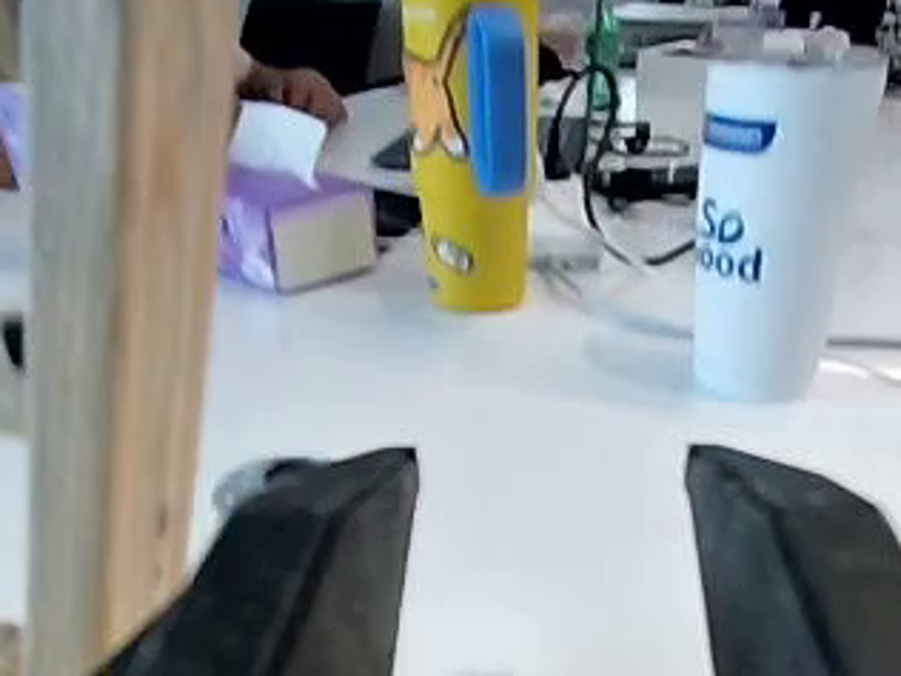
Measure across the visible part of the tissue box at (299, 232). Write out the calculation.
Physical size ~ 7.5 cm
Edges: (290, 293), (306, 186)
Size in the image = sqrt((306 - 290)**2 + (293 - 186)**2) = 108 px
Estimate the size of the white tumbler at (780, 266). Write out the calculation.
Physical size ~ 16.8 cm
Edges: (769, 400), (798, 59)
Size in the image = sqrt((798 - 769)**2 + (400 - 59)**2) = 342 px
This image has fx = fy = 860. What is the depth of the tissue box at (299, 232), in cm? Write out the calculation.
Distance = focal length * physical size / size in the image = 860 * 7.5 / 108 = 59.7 cm
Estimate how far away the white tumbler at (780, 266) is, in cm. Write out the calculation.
Distance = focal length * physical size / size in the image = 860 * 16.8 / 342 = 42.2 cm
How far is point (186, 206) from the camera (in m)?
0.155
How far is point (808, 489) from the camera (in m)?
0.078
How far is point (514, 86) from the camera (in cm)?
47.3
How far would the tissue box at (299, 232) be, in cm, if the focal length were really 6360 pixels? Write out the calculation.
Distance = focal length * physical size / size in the image = 6360 * 7.5 / 108 = 441.7 cm
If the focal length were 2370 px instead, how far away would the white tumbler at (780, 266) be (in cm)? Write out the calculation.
Distance = focal length * physical size / size in the image = 2370 * 16.8 / 342 = 116.4 cm
